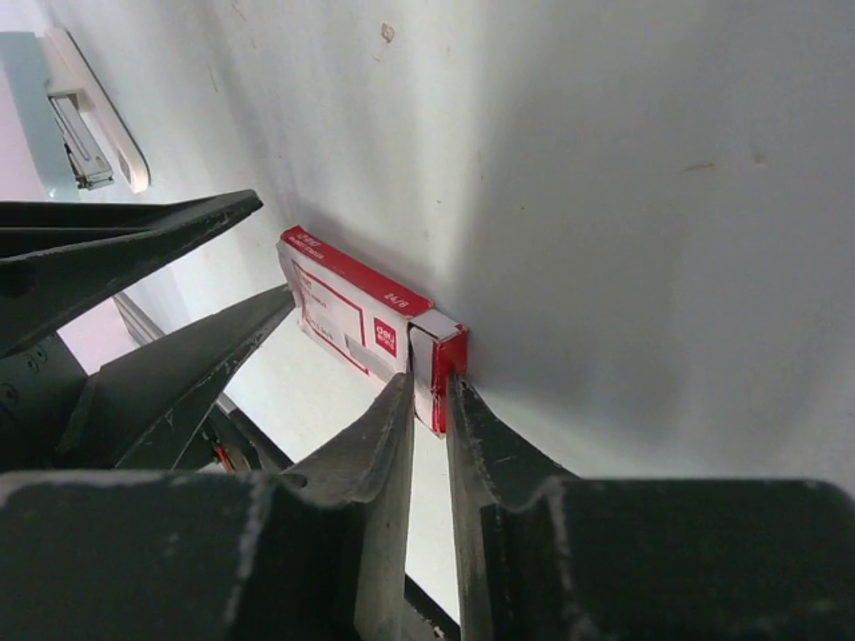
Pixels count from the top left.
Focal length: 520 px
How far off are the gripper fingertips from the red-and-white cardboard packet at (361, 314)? 2.9 cm
